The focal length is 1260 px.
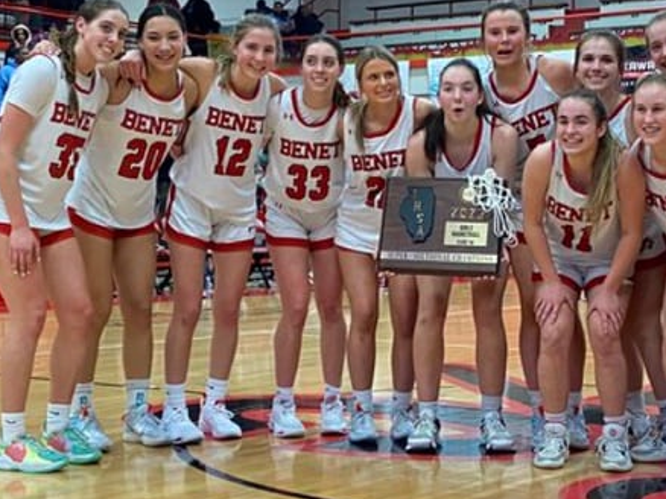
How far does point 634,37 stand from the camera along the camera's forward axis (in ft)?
57.4

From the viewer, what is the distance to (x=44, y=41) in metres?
4.63

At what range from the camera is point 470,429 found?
541 centimetres

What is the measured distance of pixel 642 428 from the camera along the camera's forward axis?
479 centimetres

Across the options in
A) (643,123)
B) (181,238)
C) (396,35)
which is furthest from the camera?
(396,35)

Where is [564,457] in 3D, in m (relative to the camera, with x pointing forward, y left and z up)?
(4.55, -0.85, -0.76)

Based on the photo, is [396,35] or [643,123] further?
[396,35]

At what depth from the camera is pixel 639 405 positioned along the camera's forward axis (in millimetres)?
4886

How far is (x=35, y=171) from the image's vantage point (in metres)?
4.50

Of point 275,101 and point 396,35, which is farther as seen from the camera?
point 396,35

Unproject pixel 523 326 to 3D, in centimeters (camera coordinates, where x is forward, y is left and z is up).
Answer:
(502, -77, -31)

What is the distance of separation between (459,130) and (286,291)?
0.98 meters

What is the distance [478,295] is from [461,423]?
38.9 inches

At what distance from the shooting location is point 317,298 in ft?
17.6

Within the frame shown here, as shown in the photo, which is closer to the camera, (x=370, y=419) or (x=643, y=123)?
(x=643, y=123)

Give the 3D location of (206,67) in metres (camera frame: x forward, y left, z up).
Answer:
(5.00, 0.49, 0.71)

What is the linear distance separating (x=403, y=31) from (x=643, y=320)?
15.9 m

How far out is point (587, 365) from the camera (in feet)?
25.4

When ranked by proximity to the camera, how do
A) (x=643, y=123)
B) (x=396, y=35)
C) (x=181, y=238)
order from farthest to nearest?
(x=396, y=35)
(x=181, y=238)
(x=643, y=123)

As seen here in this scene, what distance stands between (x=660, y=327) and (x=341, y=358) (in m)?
1.33

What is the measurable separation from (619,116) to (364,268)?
1173mm

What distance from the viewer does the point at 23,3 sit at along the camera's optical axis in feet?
66.5

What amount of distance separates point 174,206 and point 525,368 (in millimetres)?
1570
